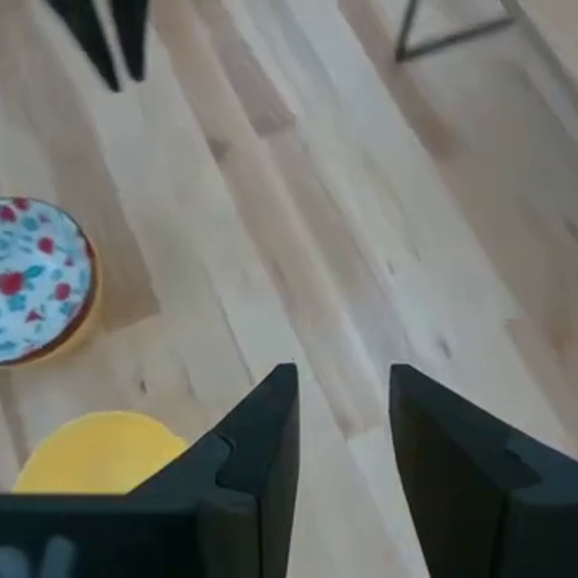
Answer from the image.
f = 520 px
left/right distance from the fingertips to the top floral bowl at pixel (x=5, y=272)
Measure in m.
left by 0.231 metres
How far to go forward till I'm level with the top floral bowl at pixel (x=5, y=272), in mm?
about 281 millimetres
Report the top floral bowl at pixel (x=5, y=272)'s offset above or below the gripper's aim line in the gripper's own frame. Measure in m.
down by 0.069 metres
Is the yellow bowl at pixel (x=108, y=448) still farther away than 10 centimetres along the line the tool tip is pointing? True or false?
true
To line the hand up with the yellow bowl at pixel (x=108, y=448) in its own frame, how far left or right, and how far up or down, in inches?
left by 5.5 inches; down by 6.7 inches
